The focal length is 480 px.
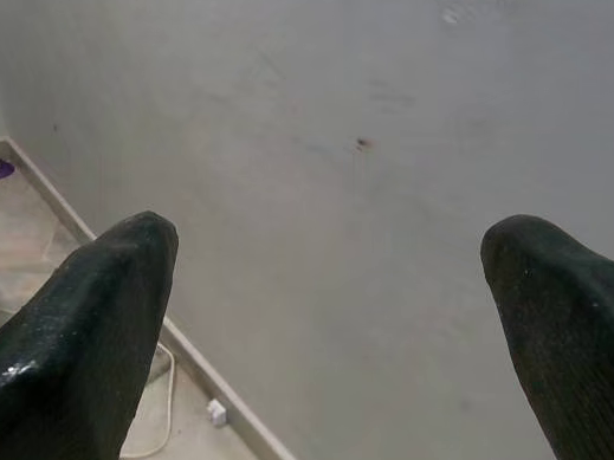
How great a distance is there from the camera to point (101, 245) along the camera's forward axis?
0.249 feet

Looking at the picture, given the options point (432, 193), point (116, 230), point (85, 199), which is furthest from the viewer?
point (85, 199)

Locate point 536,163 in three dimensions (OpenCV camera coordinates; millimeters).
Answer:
(169, -49, 358)

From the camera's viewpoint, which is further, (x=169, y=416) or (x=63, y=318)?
(x=169, y=416)

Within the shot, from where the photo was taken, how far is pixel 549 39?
320mm

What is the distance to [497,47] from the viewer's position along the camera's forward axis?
34.5 centimetres

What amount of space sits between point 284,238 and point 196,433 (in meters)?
0.510

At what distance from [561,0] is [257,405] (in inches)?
29.57

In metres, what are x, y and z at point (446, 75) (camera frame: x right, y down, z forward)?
(0.111, -0.123, 0.380)

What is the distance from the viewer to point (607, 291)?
0.230 feet

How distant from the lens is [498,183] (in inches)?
15.09

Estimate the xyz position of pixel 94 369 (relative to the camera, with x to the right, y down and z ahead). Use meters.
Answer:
(-0.028, 0.018, 0.063)

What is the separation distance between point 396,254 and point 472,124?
15.5 cm

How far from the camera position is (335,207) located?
0.521 meters

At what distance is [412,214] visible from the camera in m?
0.453

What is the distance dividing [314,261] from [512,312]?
49.0 cm

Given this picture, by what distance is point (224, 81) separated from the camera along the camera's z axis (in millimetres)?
581

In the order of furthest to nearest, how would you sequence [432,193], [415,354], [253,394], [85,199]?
[85,199] → [253,394] → [415,354] → [432,193]

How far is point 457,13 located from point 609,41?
105 millimetres

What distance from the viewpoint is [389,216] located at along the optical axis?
0.473 meters

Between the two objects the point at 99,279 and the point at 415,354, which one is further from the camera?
the point at 415,354

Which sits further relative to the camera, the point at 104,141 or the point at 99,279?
the point at 104,141

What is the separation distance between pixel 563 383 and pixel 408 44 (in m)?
0.365
